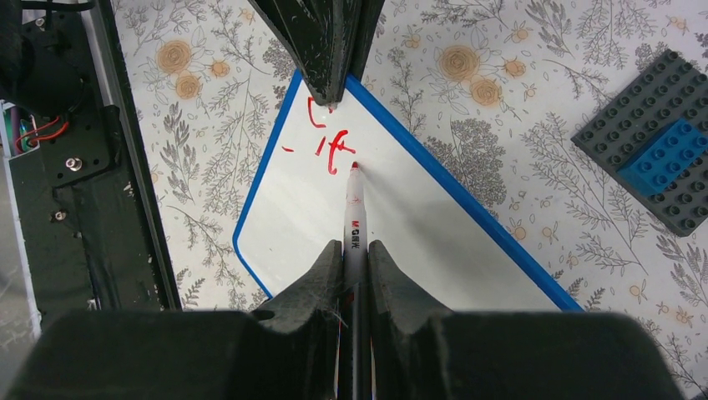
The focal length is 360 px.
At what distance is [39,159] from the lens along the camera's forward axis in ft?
1.236

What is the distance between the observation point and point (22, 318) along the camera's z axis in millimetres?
350

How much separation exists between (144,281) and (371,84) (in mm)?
297

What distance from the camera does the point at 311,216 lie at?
232 millimetres

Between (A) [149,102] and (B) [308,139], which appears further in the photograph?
(A) [149,102]

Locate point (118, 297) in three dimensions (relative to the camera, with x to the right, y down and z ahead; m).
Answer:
(-0.233, 0.091, 0.349)

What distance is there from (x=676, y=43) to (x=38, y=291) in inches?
26.41

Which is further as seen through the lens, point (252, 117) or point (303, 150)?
point (252, 117)

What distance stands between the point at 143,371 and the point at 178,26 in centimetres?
45.9

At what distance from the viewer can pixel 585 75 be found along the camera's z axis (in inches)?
13.78

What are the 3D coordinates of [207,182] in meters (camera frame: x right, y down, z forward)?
(-0.151, -0.022, 0.362)

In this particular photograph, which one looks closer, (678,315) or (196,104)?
(678,315)

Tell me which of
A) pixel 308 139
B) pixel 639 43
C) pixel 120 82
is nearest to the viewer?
pixel 308 139

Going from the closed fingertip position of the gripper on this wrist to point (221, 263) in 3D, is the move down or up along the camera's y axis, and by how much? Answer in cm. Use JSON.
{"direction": "down", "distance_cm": 3.9}

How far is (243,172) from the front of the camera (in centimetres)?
36.0

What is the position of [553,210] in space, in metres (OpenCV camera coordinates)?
(0.181, 0.006, 0.331)

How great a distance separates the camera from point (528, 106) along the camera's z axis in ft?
1.146

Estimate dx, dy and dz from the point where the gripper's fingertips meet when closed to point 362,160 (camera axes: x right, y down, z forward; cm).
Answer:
(0.4, -4.1, 3.7)

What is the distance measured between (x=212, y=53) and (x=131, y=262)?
0.233 meters

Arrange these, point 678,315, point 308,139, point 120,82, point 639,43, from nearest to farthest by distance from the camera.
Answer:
point 308,139, point 678,315, point 639,43, point 120,82

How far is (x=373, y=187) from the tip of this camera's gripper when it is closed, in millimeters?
49

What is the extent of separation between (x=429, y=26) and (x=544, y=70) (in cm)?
12.4

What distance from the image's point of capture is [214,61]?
38.4 centimetres

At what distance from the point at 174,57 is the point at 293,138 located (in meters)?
0.267

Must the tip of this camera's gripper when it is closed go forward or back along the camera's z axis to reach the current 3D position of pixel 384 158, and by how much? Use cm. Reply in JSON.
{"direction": "forward", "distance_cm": 2.8}

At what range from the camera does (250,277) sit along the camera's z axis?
342mm

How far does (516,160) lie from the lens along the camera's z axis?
0.342 meters
